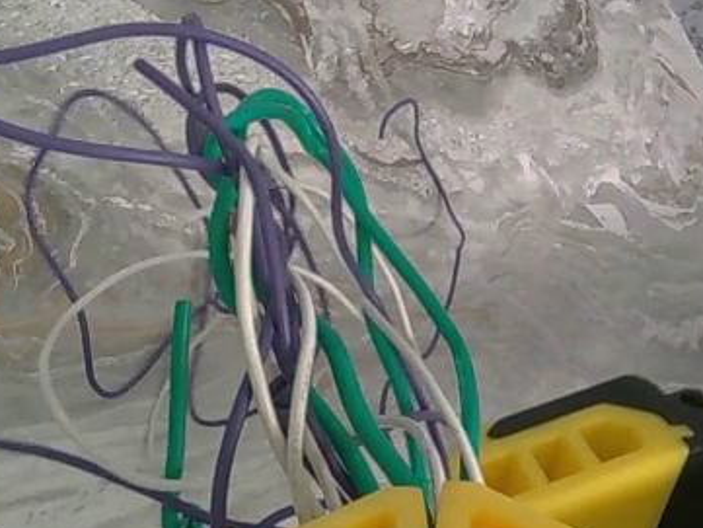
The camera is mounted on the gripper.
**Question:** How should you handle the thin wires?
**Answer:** Pull gently to avoid snagging.

**Question:** What distance separates the marbled table at <624, 184> from the point at <657, 230>? Give it in cm. No need to be exact. Reply in plain English.
**Answer:** 4 cm or so.

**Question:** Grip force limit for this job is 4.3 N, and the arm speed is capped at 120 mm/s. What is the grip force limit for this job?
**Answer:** The grip force limit is 4.3 N.

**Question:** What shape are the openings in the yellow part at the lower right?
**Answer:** They are roughly four-sided, with slanted edges.

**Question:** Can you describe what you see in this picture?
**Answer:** A tangle of purple, green and white wires lies on a grey marbled surface, with yellow and black gripper parts at the lower right.

